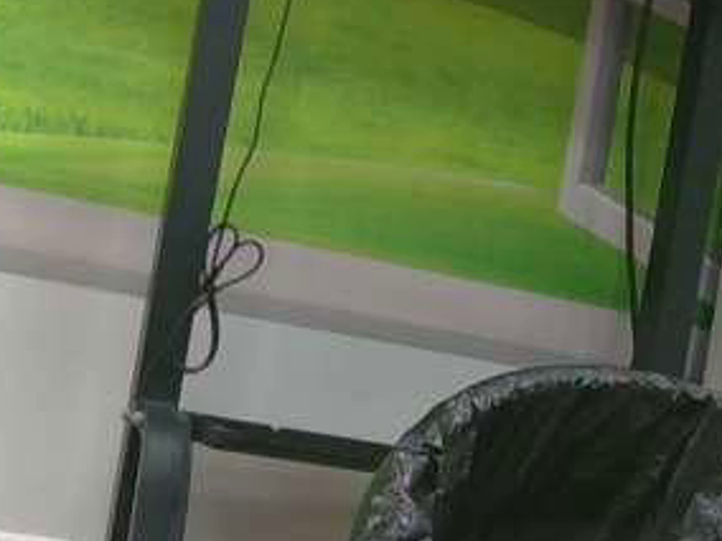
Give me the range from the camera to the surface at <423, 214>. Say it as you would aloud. One hundred thirteen centimetres
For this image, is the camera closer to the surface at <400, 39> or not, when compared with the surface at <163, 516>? No
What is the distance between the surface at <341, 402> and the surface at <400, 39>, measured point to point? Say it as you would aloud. Forty centimetres
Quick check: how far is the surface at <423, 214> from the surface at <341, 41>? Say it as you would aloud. Twenty centimetres
